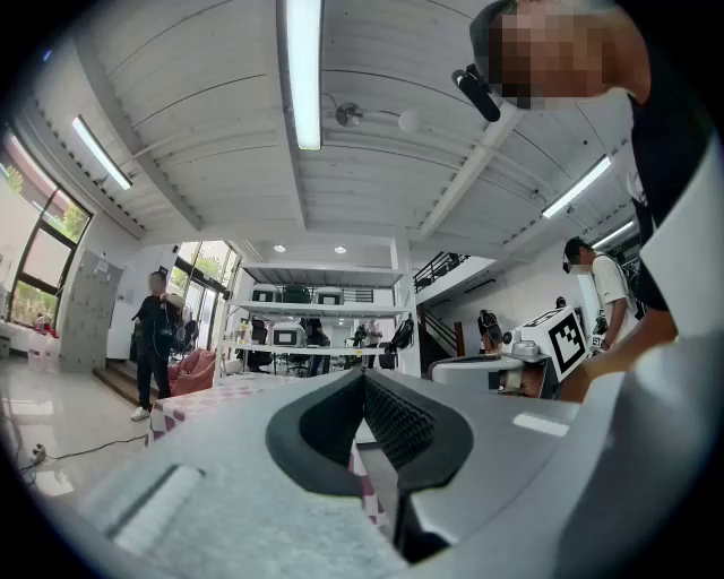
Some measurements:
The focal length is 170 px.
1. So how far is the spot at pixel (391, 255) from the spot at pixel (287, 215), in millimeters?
My estimate is 1753 mm.
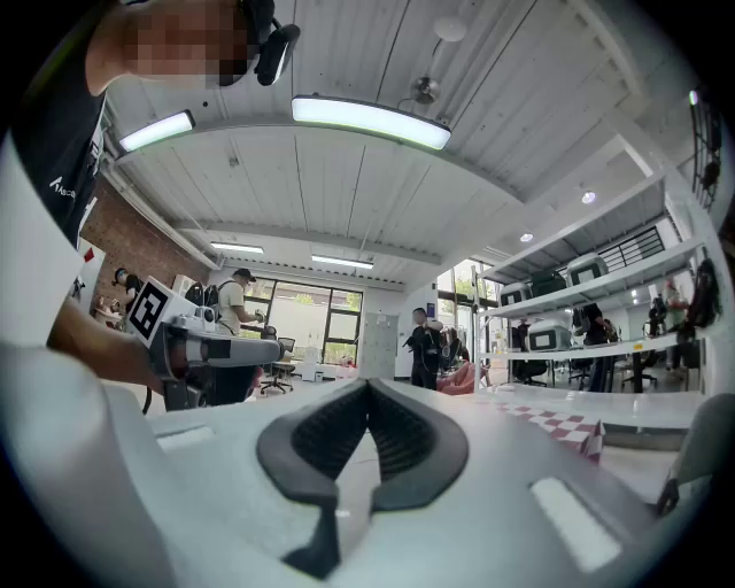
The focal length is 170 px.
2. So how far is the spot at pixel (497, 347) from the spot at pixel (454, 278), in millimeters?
My estimate is 5254 mm.
